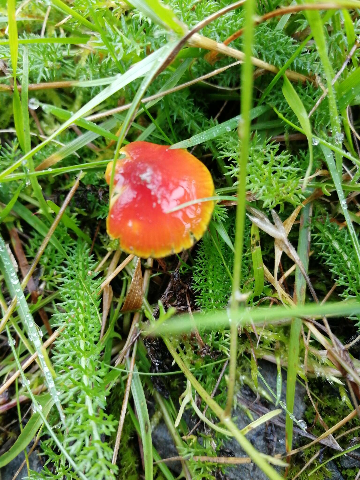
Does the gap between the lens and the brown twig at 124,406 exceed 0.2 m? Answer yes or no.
No
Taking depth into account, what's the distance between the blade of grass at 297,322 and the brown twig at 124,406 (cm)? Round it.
~5 cm
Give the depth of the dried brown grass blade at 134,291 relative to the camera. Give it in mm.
~110 mm
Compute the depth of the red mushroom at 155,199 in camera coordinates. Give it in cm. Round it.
~9 cm
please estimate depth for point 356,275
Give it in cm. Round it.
~11 cm
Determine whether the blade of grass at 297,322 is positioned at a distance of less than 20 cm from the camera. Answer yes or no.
Yes
